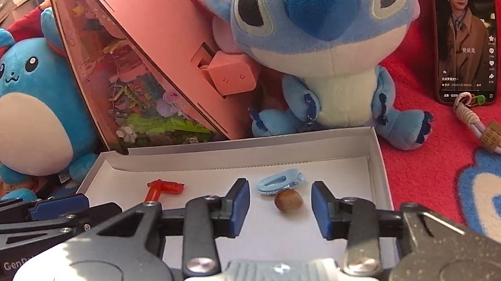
**If a tool sweeps the phone at (x=465, y=25) leftward in the camera image, does the phone at (x=465, y=25) get closer to the light blue clip at (x=291, y=178)?**
yes

**Setting something down next to the brown bead at (x=289, y=200) but not between the phone at (x=465, y=25) and the brown bead at (x=289, y=200), which side of the brown bead at (x=289, y=200) should it go, right or left?**
left

**Which fits the blank to make this true, farther from or closer to: 'the Stitch plush at (x=322, y=3) is ___ the camera than the phone at (x=465, y=25)'?**
closer to

**If the screen darkens row by row starting at the bottom, which of the phone at (x=465, y=25) or the light blue clip at (x=291, y=178) goes dark first?**
the light blue clip

